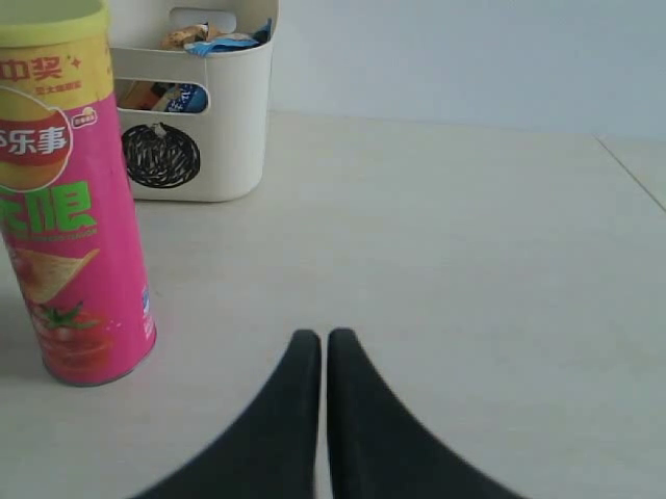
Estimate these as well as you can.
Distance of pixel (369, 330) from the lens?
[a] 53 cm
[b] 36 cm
b
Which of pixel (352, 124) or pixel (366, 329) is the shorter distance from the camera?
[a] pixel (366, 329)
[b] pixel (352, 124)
a
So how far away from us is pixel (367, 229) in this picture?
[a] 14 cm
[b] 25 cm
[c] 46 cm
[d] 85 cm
c
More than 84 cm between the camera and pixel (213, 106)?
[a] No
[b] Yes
a
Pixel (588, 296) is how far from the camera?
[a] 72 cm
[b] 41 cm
b
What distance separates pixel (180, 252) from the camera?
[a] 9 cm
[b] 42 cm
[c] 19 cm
b
